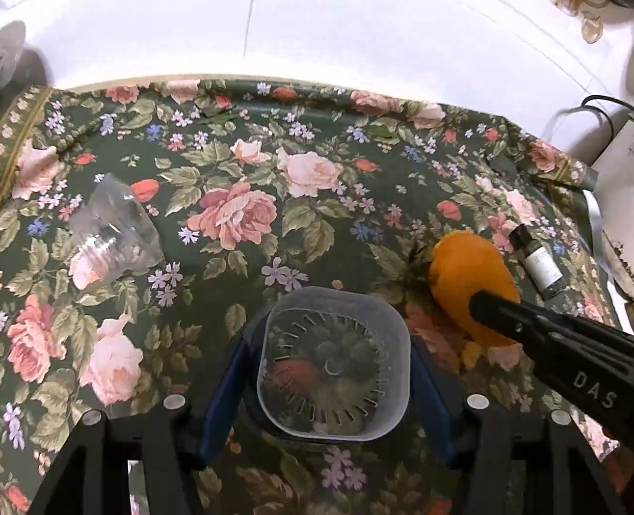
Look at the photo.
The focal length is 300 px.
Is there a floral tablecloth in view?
yes
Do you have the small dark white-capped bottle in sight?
no
